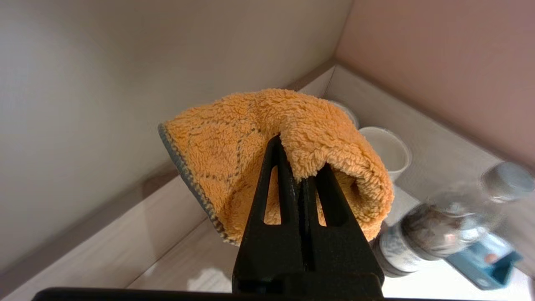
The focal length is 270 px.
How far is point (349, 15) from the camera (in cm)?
39.2
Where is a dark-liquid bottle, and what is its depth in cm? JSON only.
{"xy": [430, 229], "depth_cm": 30.0}
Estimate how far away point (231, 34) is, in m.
0.239
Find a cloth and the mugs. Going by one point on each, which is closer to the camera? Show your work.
Cloth: at (233, 151), depth ≈ 12.8 cm
Mugs: at (386, 151), depth ≈ 41.8 cm
Depths: 12.8 < 41.8
Closer: cloth
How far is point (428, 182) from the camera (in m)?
0.450
